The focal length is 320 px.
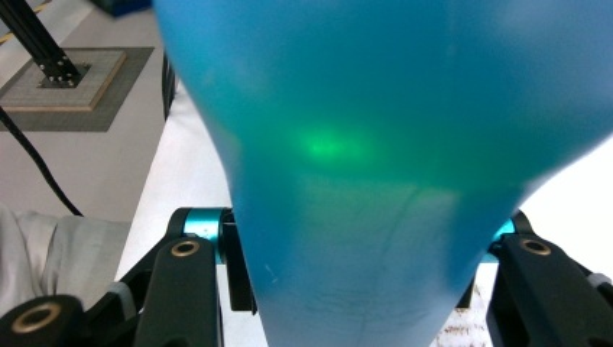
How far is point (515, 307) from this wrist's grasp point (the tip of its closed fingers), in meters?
0.062

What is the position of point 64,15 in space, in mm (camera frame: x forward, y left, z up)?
(1878, 1454, 951)

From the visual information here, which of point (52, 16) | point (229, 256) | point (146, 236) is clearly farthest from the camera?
point (52, 16)

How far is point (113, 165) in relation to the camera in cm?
118.6

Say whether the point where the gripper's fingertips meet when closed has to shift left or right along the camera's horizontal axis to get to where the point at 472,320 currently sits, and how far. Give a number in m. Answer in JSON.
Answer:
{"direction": "right", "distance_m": 0.102}

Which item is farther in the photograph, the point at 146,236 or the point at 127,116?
the point at 127,116

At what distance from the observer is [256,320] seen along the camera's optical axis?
21.2cm

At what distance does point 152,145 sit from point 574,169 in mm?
1296

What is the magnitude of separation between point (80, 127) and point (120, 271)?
137.6cm

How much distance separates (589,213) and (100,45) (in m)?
2.089

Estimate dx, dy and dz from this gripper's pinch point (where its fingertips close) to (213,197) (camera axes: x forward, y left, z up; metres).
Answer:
(0.159, 0.089, -0.014)

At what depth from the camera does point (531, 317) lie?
57mm

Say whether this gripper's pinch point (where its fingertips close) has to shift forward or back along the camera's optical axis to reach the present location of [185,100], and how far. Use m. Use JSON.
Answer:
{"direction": "forward", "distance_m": 0.239}

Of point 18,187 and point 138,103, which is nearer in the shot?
point 18,187

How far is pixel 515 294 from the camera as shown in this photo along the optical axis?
64 mm

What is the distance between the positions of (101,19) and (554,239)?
236.1cm

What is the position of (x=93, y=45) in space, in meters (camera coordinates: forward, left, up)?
(1.685, 1.150, 0.689)

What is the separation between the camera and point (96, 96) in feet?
4.585

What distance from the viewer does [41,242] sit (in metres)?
0.351

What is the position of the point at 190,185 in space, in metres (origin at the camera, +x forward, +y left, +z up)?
(0.280, 0.103, -0.011)

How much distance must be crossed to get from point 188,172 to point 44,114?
1515 millimetres

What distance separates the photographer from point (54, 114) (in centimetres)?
136.3

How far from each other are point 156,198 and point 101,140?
122.5 cm

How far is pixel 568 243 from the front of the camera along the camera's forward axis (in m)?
0.240

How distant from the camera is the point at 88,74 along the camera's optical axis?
4.884 feet

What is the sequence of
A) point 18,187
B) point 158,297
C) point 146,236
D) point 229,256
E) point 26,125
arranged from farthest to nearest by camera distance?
point 26,125 → point 18,187 → point 146,236 → point 229,256 → point 158,297
